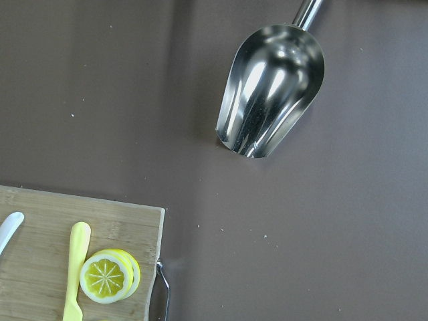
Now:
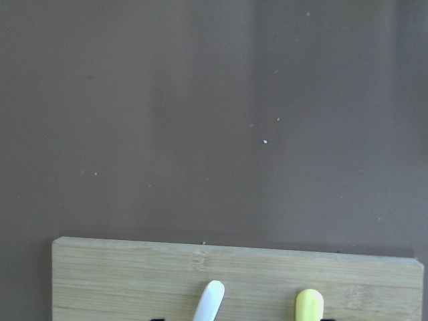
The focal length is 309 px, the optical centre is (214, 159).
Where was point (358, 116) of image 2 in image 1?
[136, 103]
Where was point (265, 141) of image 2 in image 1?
[72, 115]
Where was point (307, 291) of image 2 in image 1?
[79, 223]
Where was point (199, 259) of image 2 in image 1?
[10, 196]
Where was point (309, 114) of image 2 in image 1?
[104, 98]
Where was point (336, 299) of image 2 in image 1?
[101, 231]
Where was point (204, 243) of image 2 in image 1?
[21, 187]
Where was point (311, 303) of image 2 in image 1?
[79, 231]
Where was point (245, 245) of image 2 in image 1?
[50, 190]
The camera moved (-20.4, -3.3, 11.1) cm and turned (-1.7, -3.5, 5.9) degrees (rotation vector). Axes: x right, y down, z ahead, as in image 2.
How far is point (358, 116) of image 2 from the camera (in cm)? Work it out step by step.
In image 1: (136, 103)
Lens distortion: small
Without the rotation = (136, 103) rotated by (1.7, 3.5, -5.9) degrees = (150, 102)
Shift in x = 150 - 358 = -208 px
Pixels from centre = 150 - 214 = -64 px
Depth = (focal length × move right - pixels from centre × move ahead) / shift = (309 × (-20.4) - (-64) × 11.1) / (-208) = (-6303.6 - (-710.4)) / (-208) = -5593.2 / (-208) = 26.9 cm
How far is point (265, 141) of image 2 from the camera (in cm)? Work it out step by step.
In image 1: (72, 115)
Lens distortion: small
Without the rotation = (72, 115) rotated by (1.7, 3.5, -5.9) degrees = (90, 120)
Shift in x = 90 - 265 = -175 px
Pixels from centre = 90 - 214 = -124 px
Depth = (focal length × move right - pixels from centre × move ahead) / shift = (309 × (-20.4) - (-124) × 11.1) / (-175) = (-6303.6 - (-1376.4)) / (-175) = -4927.2 / (-175) = 28.2 cm
